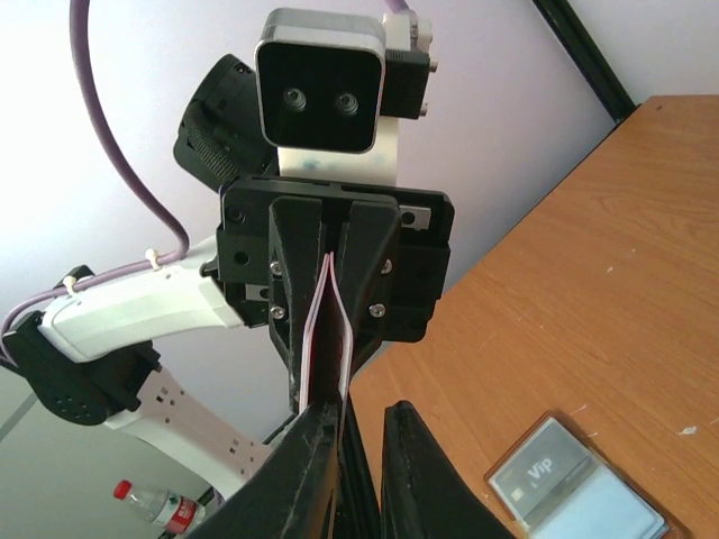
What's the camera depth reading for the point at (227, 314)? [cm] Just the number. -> 32
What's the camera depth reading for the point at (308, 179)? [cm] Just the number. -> 19
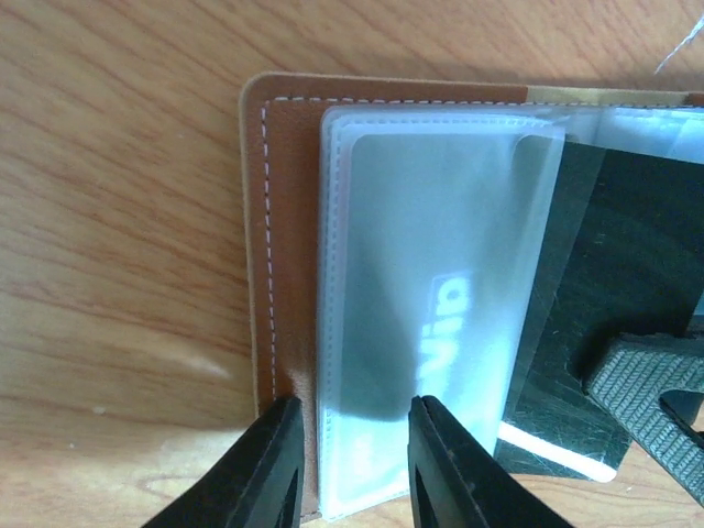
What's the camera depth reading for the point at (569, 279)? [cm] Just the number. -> 10
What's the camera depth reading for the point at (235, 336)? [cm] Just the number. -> 9
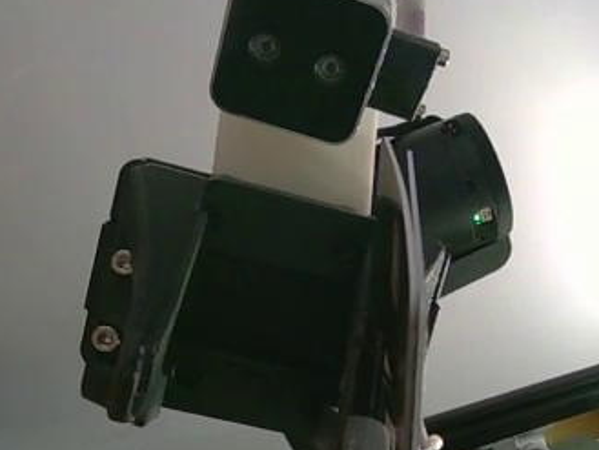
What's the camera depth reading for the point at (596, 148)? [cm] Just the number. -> 67
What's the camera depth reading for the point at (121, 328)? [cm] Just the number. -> 19
